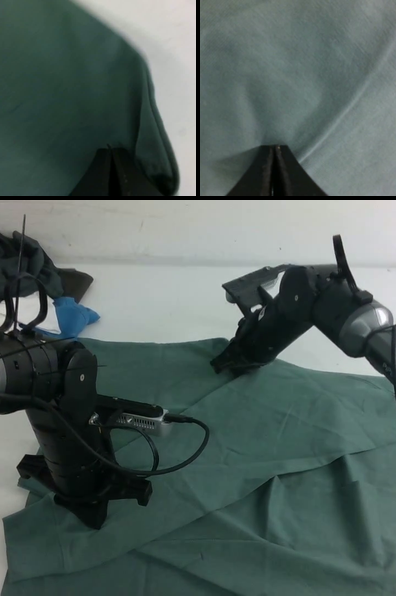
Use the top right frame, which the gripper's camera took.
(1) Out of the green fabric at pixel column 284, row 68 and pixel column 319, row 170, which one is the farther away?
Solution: The farther one is pixel column 319, row 170.
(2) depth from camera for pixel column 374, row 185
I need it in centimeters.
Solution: I'd say 12.7 cm.
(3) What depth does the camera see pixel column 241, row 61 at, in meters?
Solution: Its depth is about 0.096 m.
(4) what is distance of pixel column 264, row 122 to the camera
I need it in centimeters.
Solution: Close to 10.7 cm.
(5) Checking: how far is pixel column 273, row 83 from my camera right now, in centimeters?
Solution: Somewhere near 10.1 cm.
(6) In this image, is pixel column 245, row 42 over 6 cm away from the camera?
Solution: yes
